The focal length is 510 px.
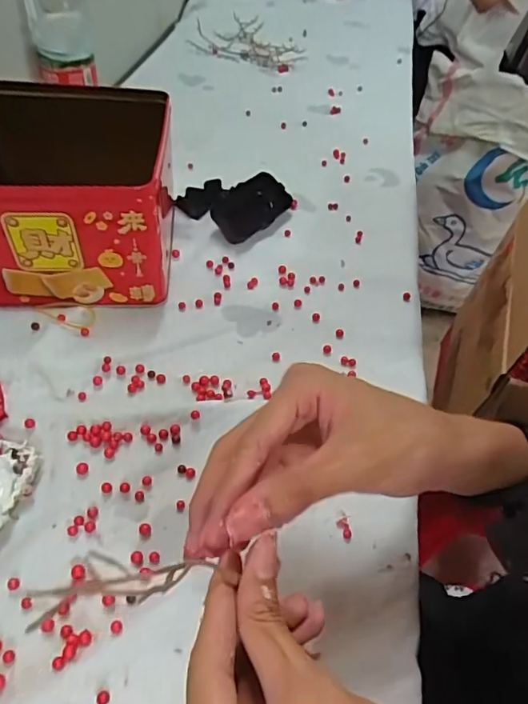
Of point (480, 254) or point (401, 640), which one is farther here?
point (480, 254)

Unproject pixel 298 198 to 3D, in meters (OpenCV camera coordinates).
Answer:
(0.042, -0.184, 0.608)

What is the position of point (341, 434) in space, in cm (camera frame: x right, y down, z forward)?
(3.5, 3.7, 22.8)

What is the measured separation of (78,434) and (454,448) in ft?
0.855

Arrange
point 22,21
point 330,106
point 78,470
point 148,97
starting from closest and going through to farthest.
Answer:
point 78,470, point 148,97, point 22,21, point 330,106

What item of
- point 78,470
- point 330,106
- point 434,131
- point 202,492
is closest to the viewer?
point 202,492

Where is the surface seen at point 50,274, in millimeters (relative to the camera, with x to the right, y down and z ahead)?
(-182, -67, 434)

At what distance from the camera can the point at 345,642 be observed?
303mm

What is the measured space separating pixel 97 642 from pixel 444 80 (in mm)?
1533

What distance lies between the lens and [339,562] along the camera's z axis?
1.088 feet

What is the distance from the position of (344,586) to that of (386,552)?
0.121ft

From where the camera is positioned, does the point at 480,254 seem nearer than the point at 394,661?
No

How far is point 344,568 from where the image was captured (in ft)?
1.083

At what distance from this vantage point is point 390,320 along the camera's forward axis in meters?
0.492

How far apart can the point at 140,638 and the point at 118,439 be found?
133mm

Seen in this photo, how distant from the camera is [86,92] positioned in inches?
19.87

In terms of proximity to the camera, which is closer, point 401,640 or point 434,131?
point 401,640

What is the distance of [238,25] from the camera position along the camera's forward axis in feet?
3.384

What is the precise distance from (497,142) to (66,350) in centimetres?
120.3

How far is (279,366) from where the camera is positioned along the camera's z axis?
43.6cm

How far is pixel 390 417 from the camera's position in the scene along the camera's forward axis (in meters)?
0.241

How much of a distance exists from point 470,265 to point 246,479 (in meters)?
1.434

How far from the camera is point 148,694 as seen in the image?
28.0cm
